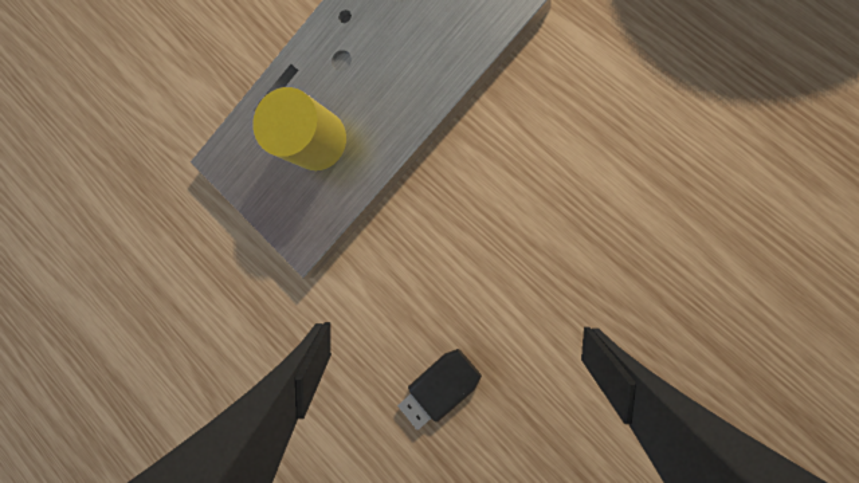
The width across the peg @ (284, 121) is 3 centimeters.
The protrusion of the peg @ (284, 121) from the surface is 3 centimeters.
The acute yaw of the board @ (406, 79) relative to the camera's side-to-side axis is 47°.
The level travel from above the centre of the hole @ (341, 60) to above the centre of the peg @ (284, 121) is 4 centimeters.
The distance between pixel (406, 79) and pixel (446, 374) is 13 centimeters.
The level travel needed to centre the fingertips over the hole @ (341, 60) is 14 centimeters.
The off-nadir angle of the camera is 13°.
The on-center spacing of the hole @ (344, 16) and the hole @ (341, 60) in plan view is 2 centimeters.
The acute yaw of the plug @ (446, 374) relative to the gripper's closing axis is 43°.
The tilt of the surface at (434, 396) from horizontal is 0°.
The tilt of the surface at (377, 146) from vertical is 90°.
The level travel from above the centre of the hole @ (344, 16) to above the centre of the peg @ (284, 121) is 6 centimeters.
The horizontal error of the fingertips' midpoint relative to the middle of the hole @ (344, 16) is 15 centimeters.
